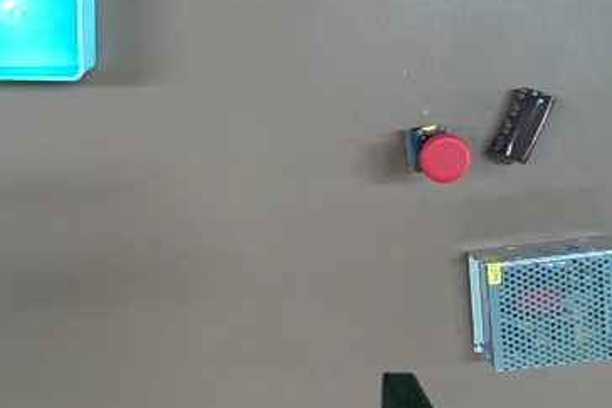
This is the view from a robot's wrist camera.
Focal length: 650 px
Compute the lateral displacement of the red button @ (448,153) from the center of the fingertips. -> From here, 0.174 m right.
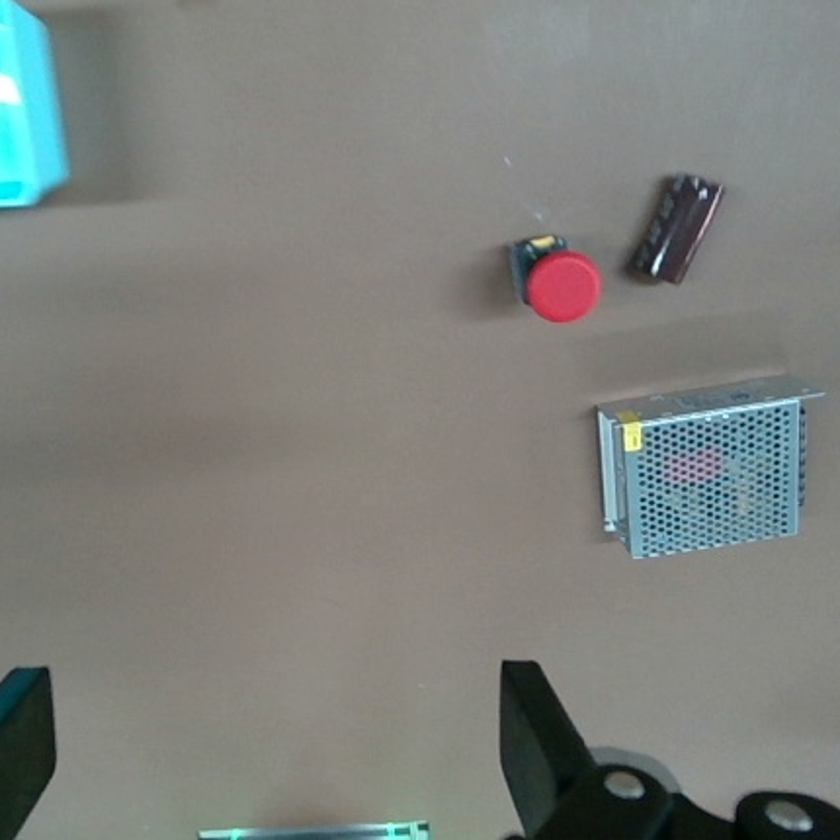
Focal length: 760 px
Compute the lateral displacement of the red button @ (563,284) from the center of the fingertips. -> From here, 0.135 m right.
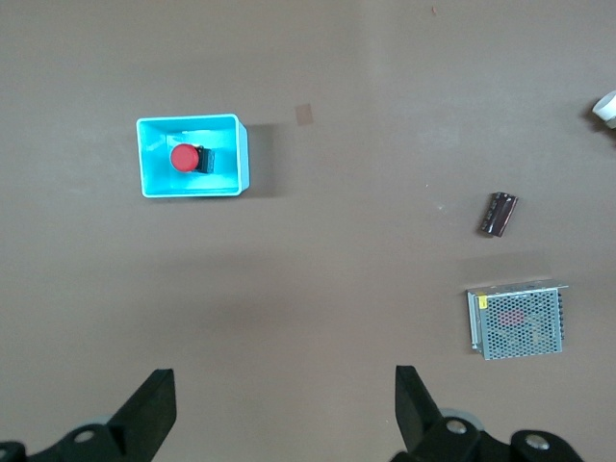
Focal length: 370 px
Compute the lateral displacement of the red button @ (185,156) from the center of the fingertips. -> From here, 0.159 m left.
